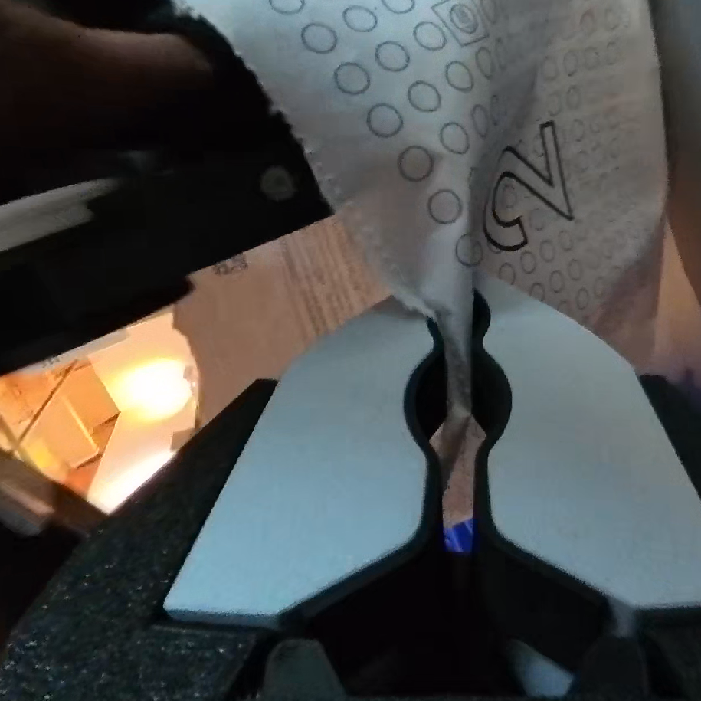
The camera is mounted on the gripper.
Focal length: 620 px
What is the true 3D distance from pixel (399, 604) to pixel (549, 463) (mm)?
25 mm
What depth does the camera see pixel (699, 113) at?
A. 174 mm
B. 81 mm
A
Which sits in front relative to the camera, pixel (399, 604) or pixel (417, 50)?
A. pixel (399, 604)
B. pixel (417, 50)
A
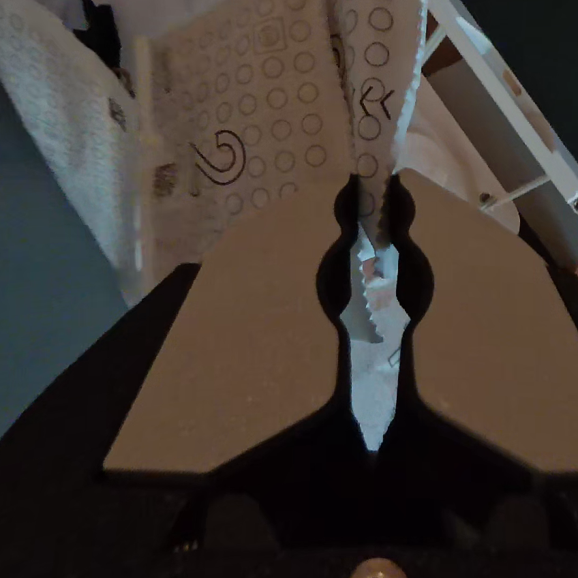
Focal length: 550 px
What is the true 3D distance from pixel (440, 538) to pixel (349, 1)?
A. 346 mm
B. 515 mm
A
What depth does the camera see pixel (343, 481) at?
A. 248 mm
B. 170 mm
C. 362 mm
C
Which sits in front relative to the camera, pixel (88, 311) or pixel (349, 1)?
A. pixel (88, 311)
B. pixel (349, 1)
B
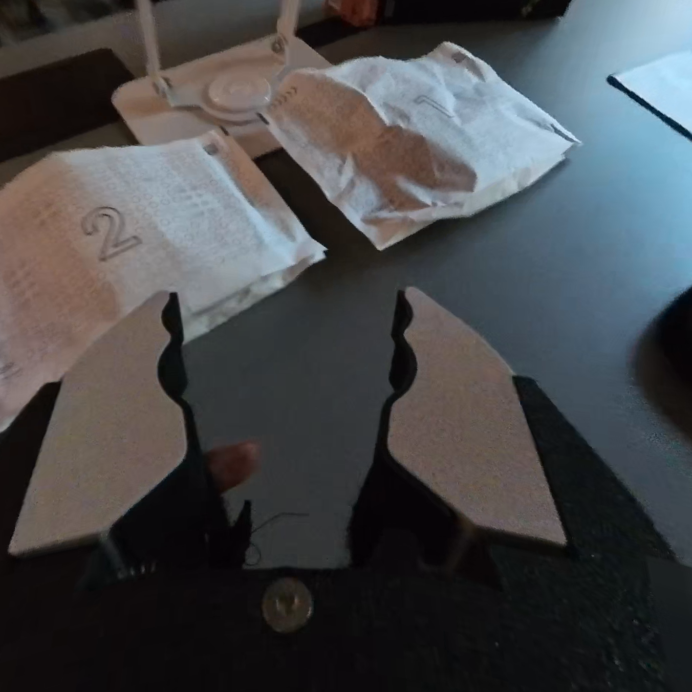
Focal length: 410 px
What is the true 3D distance from pixel (147, 34) to pixel (458, 508)?
A. 400 mm
B. 212 mm
C. 753 mm
D. 1419 mm
A
What depth does the camera see pixel (519, 490) at?
A. 38 mm
B. 20 mm
C. 73 mm
C
Which sits in front relative to the camera, pixel (221, 17) or pixel (410, 259)?
A. pixel (410, 259)
B. pixel (221, 17)
A
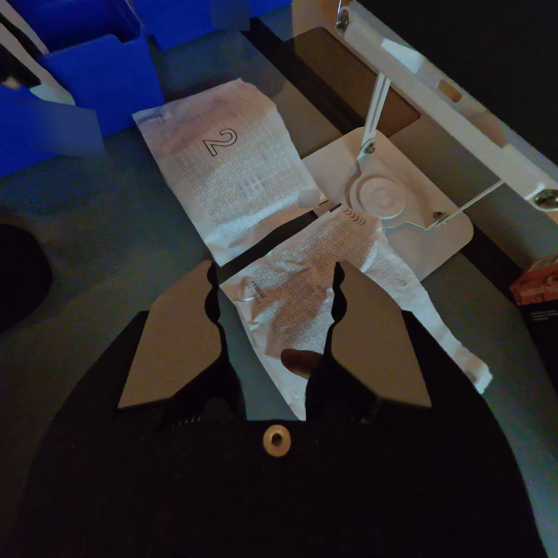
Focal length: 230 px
What is the true 3D distance from pixel (381, 148) to pixel (556, 545)?
A. 468 mm
B. 219 mm
A
What depth does the camera see pixel (381, 148) at?
A. 340 mm
B. 183 mm
A
Which sits in front relative to the camera, pixel (123, 46) or pixel (378, 310)?
A. pixel (378, 310)
B. pixel (123, 46)
A
